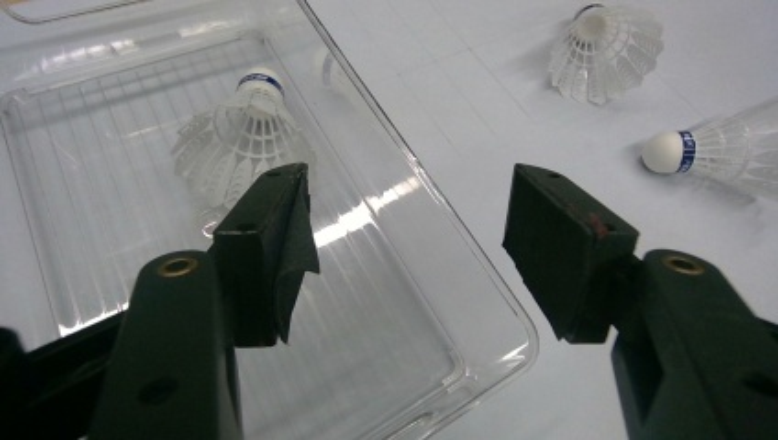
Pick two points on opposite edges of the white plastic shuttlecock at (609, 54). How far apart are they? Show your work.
Real size: about 6.2 cm
Opposite edges: (555, 44), (656, 63)
Apparent size = sqrt((656 - 555)^2 + (63 - 44)^2) = 103 px
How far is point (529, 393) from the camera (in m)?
0.19
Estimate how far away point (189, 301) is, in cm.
6.7
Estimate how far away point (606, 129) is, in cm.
26.6
